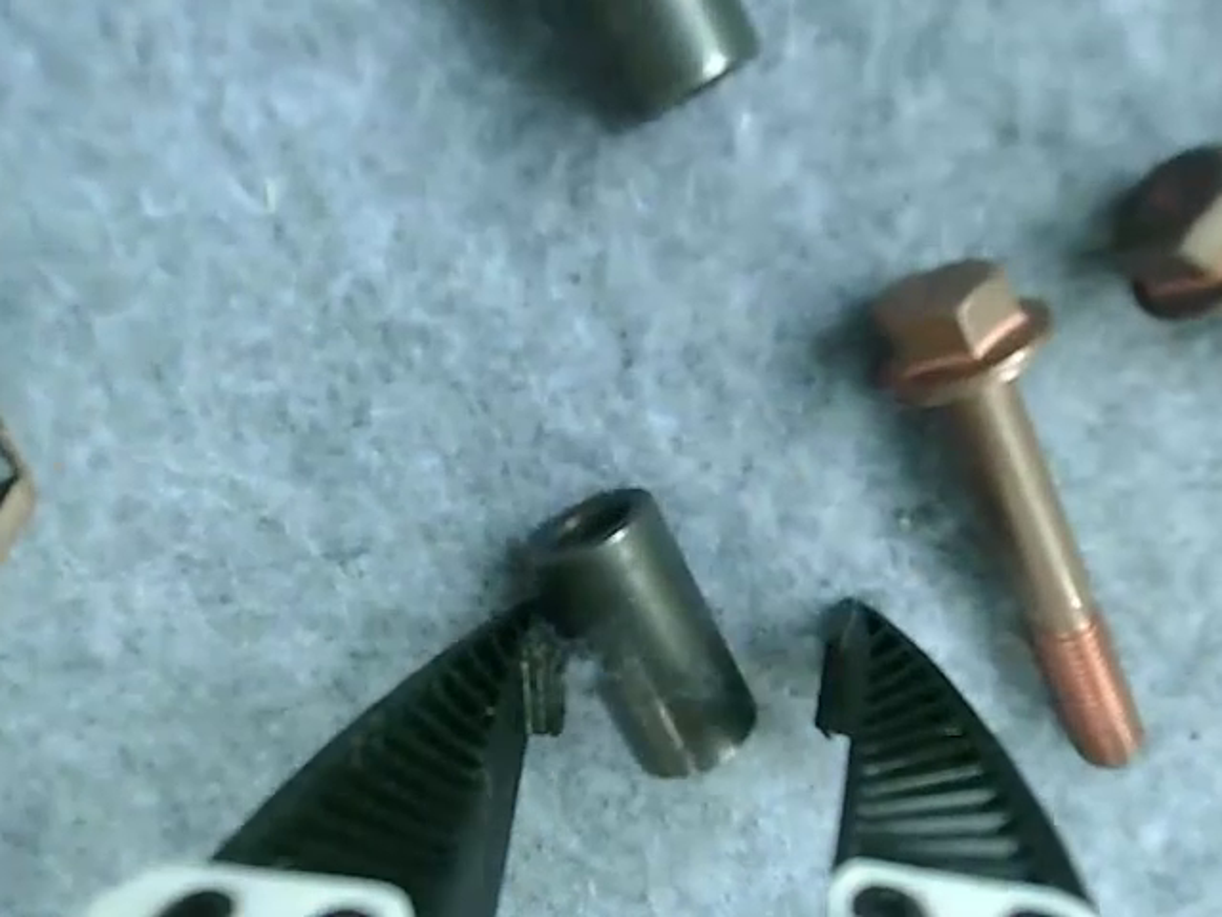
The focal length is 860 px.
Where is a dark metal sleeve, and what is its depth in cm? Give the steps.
Position in the image: (617, 587)
Edge pixels: (575, 508), (706, 769)
Apparent span = sqrt((706 - 575)^2 + (769 - 508)^2) = 292 px
Real span ≈ 3.8 cm
Distance from the camera = focal length * real span / apparent span = 860 * 3.8 / 292 = 11.2 cm
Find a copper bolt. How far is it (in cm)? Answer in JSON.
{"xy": [961, 333], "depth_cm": 9.0}
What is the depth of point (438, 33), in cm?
9.5
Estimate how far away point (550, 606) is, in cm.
10.7
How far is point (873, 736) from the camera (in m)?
0.10
